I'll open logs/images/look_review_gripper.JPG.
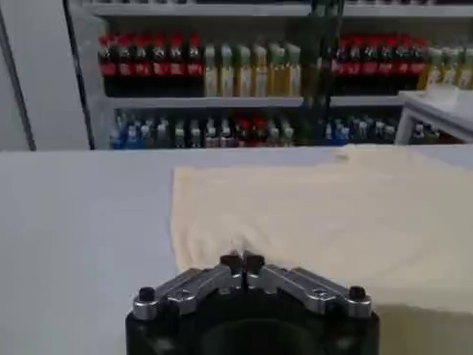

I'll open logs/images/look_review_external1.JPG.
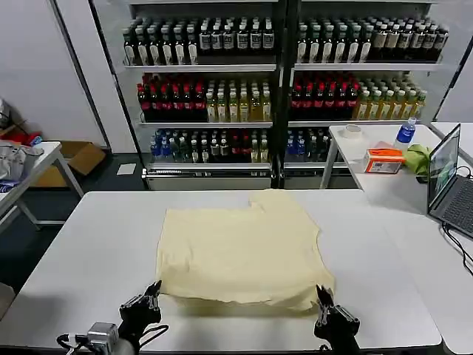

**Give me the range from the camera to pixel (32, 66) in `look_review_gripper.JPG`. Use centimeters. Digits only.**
180.8

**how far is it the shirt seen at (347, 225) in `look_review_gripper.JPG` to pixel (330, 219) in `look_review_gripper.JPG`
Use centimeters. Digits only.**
2.5

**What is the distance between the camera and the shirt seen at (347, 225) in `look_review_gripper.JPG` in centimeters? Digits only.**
44.0

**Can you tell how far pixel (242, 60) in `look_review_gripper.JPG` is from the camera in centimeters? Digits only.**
135.3

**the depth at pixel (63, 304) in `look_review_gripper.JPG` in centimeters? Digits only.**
30.0

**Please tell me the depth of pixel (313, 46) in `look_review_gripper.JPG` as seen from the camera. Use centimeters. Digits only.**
129.9

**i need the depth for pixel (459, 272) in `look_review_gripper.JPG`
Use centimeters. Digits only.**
36.7

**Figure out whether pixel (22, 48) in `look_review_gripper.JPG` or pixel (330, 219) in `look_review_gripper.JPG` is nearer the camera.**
pixel (330, 219) in `look_review_gripper.JPG`

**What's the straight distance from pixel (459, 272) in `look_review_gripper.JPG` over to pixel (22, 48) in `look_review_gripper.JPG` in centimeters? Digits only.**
220.4

